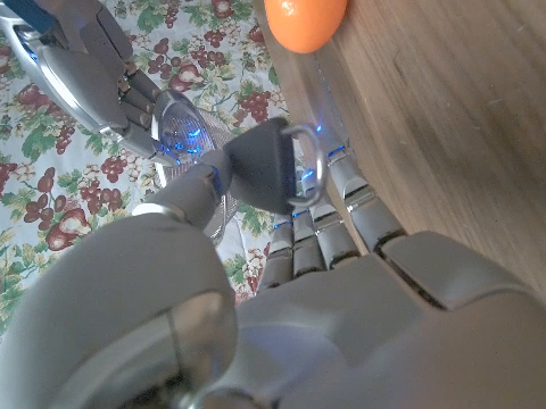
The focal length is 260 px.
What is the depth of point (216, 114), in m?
0.631
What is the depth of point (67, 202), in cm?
55.4
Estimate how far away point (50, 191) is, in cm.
56.1
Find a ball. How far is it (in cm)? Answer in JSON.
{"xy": [304, 21], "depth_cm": 20.8}
